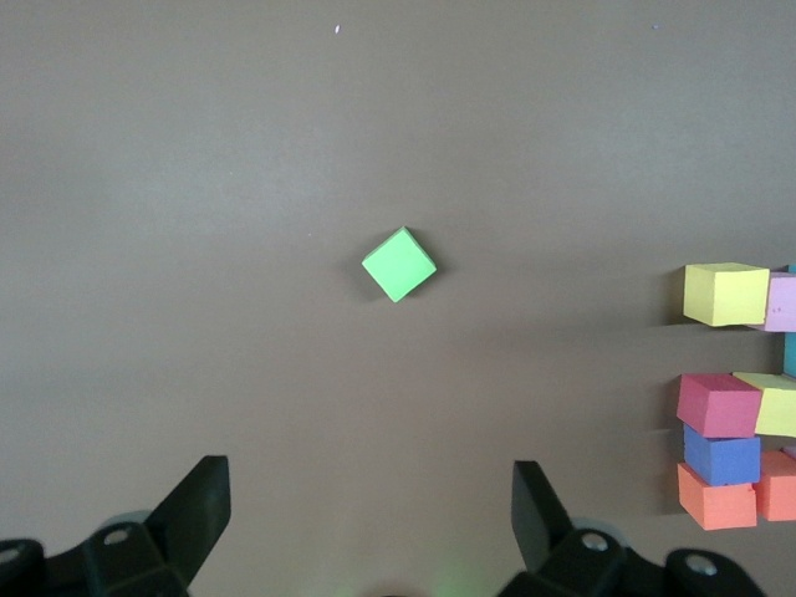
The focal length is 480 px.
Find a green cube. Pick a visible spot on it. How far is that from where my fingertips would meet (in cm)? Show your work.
Where the fingertips would meet: pixel (371, 486), depth ≈ 16.4 cm
Green cube: pixel (399, 264), depth ≈ 53.9 cm
Forward = object depth - fingertip depth = 53.9 - 16.4 = 37.5 cm
Right of the fingertips ≈ 0.8 cm
Down from the fingertips ≈ -10.6 cm
Distance = √(forward² + right² + down²) = √(37.5² + 0.8² + (-10.6)²) = 39.0 cm
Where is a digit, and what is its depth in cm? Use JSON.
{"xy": [725, 292], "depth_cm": 53.1}
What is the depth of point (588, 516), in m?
0.659
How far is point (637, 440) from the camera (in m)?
0.637
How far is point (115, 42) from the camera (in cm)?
55.7
